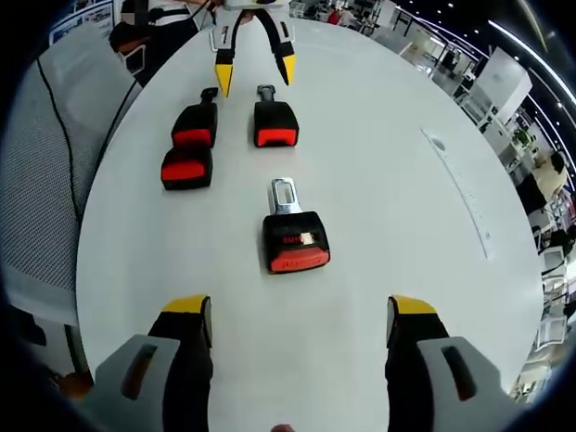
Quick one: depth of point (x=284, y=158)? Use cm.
21.9 centimetres.
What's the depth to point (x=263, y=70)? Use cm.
33.2 centimetres.
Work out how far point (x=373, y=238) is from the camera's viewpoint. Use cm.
18.9 centimetres.
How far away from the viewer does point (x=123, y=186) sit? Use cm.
17.2 centimetres.
